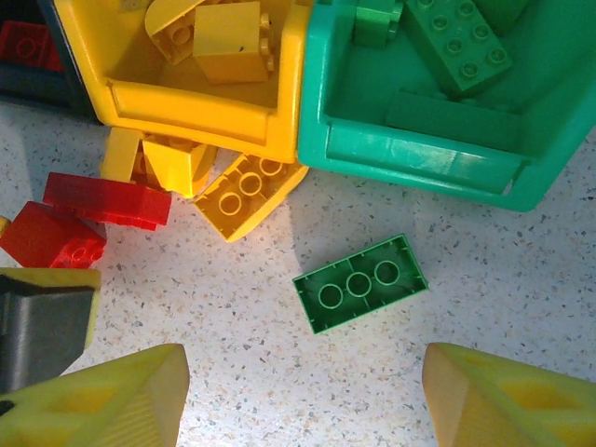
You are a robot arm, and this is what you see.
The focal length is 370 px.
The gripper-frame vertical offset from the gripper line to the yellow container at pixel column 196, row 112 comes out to 4.1 cm up.
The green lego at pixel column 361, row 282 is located 10.6 cm from the end effector's fingertips.
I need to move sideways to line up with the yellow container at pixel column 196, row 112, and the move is 5.7 cm left.
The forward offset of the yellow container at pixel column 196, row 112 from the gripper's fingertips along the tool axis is 13.3 cm.
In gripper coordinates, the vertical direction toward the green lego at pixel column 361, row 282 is down.
